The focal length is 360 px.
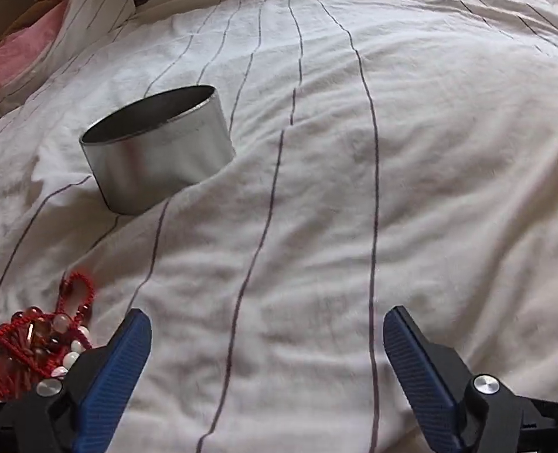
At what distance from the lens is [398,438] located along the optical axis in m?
0.093

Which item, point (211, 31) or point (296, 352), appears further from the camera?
point (211, 31)

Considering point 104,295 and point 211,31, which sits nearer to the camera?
point 104,295

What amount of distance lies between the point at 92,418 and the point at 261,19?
1.858 ft

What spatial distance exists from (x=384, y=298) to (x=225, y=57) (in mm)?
363

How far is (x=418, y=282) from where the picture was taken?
5.37 inches

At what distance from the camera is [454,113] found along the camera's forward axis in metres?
0.194

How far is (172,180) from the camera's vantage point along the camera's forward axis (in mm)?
200

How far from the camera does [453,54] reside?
0.877 ft

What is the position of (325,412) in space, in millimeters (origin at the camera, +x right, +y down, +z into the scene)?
(16, 61, 106)

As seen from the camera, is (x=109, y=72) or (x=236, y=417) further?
(x=109, y=72)

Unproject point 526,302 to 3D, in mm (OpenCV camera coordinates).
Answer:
(96, 29, 113)

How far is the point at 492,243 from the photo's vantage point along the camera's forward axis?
13.5 centimetres

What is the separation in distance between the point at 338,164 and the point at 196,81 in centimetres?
23.3

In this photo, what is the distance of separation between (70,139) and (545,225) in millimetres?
357

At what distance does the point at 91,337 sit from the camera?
148 mm

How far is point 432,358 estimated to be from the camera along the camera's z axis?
83 mm

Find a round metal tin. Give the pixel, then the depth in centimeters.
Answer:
(160, 148), 18.8 centimeters
